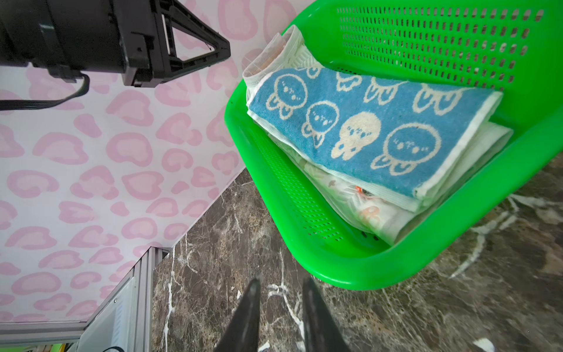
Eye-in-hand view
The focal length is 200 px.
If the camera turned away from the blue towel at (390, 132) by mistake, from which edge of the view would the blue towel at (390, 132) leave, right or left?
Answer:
Right
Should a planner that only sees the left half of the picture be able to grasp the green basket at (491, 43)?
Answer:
No
